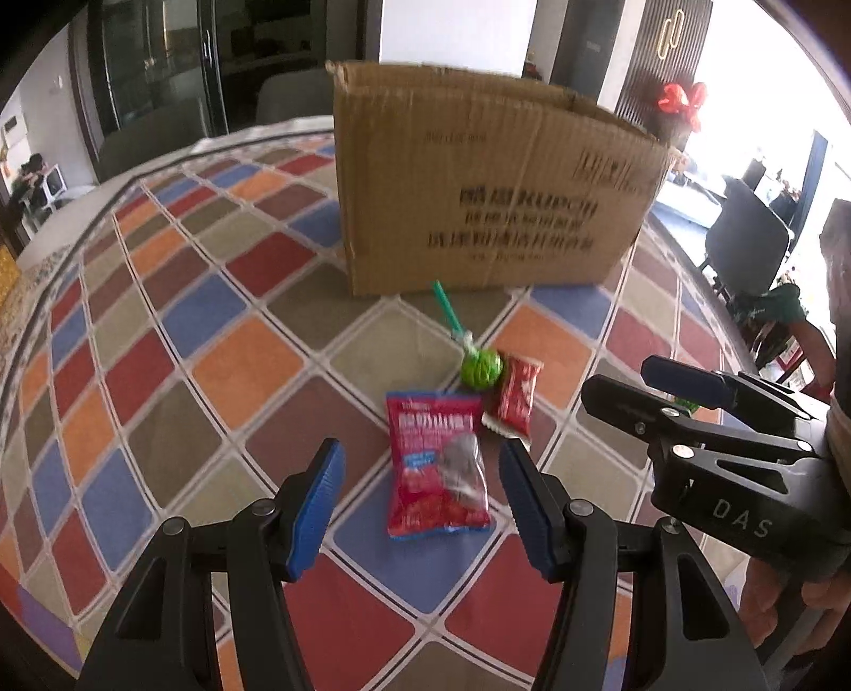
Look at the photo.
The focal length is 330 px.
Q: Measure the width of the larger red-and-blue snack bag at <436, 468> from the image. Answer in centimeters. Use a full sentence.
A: The larger red-and-blue snack bag at <436, 468> is roughly 4.6 centimeters across.
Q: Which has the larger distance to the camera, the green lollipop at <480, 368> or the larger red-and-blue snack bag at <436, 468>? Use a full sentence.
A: For the green lollipop at <480, 368> versus the larger red-and-blue snack bag at <436, 468>, the deeper object is the green lollipop.
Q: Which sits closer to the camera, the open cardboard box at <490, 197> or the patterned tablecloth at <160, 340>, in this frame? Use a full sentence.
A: Of the open cardboard box at <490, 197> and the patterned tablecloth at <160, 340>, the camera is closer to the open cardboard box.
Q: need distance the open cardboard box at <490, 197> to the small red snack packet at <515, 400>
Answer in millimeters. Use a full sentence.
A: The estimated distance from the small red snack packet at <515, 400> to the open cardboard box at <490, 197> is 120 millimeters.
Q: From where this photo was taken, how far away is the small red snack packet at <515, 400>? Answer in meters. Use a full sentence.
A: The small red snack packet at <515, 400> has a depth from the camera of 0.182 meters.
